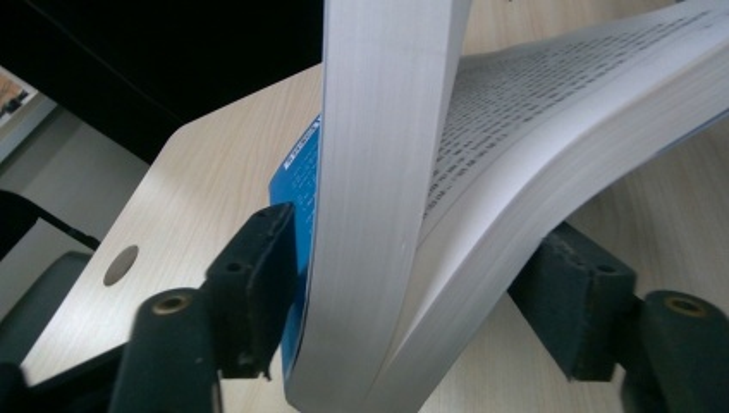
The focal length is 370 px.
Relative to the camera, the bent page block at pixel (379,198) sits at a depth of 8.7 cm.
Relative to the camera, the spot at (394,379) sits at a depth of 10.0 cm.
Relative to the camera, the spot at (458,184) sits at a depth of 10.5 cm.
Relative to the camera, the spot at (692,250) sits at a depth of 15.4 cm.
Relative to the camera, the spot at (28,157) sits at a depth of 126.4 cm.
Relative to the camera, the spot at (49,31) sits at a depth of 110.5 cm.
